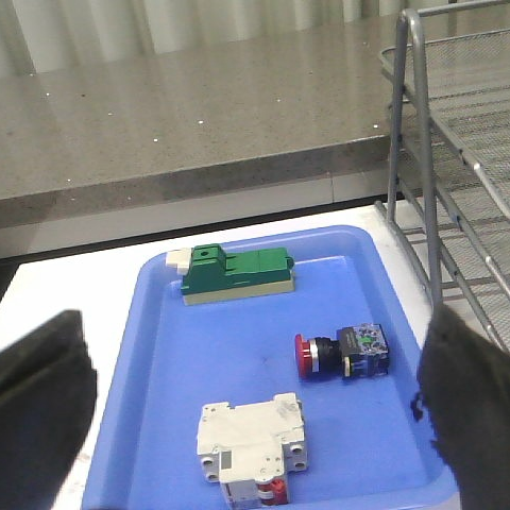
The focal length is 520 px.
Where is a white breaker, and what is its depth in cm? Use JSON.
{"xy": [249, 435], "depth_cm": 37.0}
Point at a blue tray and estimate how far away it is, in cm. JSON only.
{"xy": [165, 361], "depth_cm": 49.4}
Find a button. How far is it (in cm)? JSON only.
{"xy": [339, 352], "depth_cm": 44.0}
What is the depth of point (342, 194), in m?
0.67
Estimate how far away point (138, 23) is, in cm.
117.4
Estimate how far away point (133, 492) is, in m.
0.39
